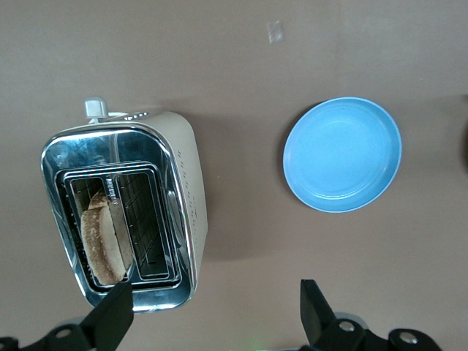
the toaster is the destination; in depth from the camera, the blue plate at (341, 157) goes closer
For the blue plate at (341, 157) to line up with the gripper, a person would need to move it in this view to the left.
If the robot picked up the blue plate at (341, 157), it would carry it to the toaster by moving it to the left in the frame.
